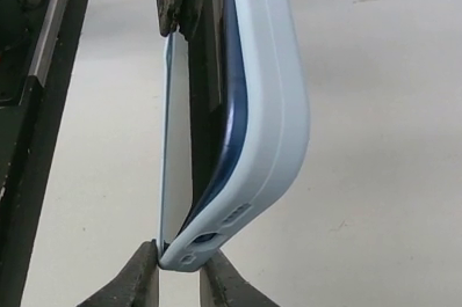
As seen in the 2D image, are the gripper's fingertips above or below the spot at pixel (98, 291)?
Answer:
Above.
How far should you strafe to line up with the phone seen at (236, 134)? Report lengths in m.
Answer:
0.011 m right.
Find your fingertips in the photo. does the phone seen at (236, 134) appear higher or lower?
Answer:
Higher.
